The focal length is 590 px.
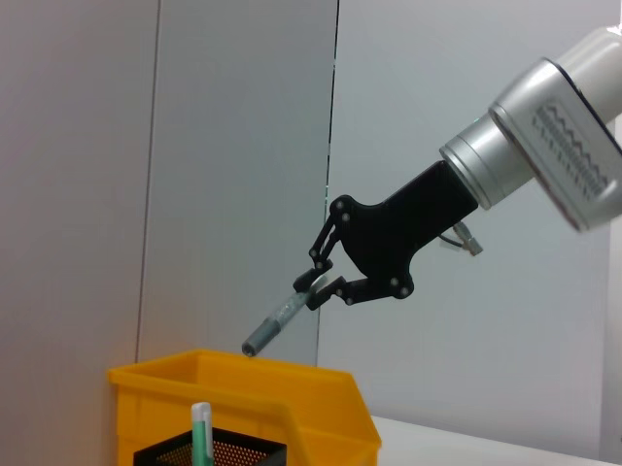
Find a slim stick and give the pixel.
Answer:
[275,327]

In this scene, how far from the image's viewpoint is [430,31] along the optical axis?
0.871m

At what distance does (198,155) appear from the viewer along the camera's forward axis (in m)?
0.638

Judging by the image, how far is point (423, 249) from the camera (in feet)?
2.836

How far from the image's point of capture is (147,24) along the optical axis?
558mm

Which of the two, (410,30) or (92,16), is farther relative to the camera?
(410,30)

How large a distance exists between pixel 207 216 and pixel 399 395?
1.365 feet

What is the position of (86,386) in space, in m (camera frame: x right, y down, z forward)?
(-0.189, 0.132, 0.518)

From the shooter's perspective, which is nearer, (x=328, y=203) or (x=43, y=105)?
(x=43, y=105)

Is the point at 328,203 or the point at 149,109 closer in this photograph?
the point at 149,109

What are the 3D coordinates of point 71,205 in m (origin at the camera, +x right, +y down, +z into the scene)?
(-0.194, -0.025, 0.495)

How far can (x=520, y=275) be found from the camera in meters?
0.817

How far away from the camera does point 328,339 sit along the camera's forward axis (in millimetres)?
913

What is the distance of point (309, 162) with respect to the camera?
2.851ft

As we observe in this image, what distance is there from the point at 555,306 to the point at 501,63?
34.3 centimetres

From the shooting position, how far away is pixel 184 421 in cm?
50.2

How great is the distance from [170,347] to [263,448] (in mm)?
240

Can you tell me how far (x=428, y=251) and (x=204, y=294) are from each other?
35.7 cm
